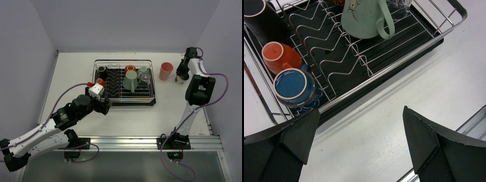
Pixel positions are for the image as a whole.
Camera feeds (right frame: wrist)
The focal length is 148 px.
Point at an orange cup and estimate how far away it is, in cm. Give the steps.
Position in the image: (280, 57)
Edge pixels: (263, 60), (296, 52)
Apparent size = sqrt((296 - 263)^2 + (60 - 52)^2) = 34 px
Real size ≈ 6.2 cm
Distance = focal length * real size / apparent size = 148 * 6.2 / 34 = 27.0 cm
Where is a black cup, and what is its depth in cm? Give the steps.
Position in the image: (260, 21)
Edge pixels: (254, 34), (278, 15)
Apparent size = sqrt((278 - 254)^2 + (34 - 15)^2) = 31 px
Real size ≈ 6.1 cm
Distance = focal length * real size / apparent size = 148 * 6.1 / 31 = 29.1 cm
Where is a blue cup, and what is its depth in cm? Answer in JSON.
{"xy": [295, 85], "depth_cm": 22.2}
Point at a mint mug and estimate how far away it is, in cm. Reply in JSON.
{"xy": [362, 16], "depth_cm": 30.0}
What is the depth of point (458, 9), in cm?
30.0
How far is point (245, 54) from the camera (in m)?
0.372
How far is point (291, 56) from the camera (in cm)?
28.3
